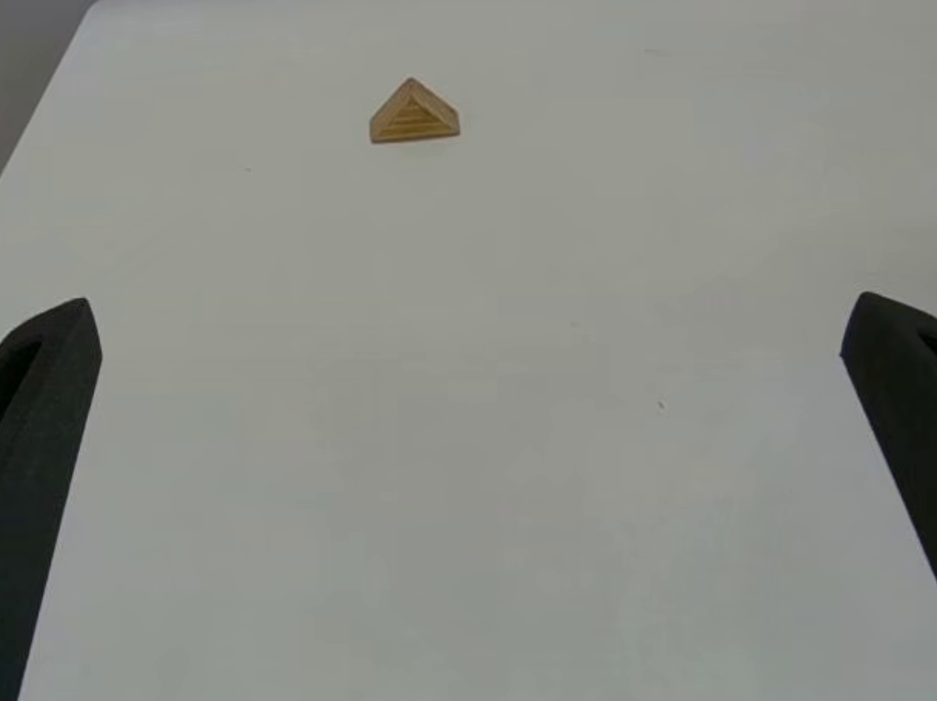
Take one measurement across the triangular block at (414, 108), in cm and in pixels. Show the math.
True size ≈ 3.9 cm
Endpoints: (375, 112), (449, 106)
Size in the image = sqrt((449 - 375)^2 + (112 - 106)^2) = 74 px
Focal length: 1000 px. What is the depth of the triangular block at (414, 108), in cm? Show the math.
Depth = focal length * true size / size in the image = 1000 * 3.9 / 74 = 52.7 cm
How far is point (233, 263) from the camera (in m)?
0.468
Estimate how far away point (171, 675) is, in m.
0.318
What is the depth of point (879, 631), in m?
0.308
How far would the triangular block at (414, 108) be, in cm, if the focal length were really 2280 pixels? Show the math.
Depth = focal length * true size / size in the image = 2280 * 3.9 / 74 = 120.2 cm
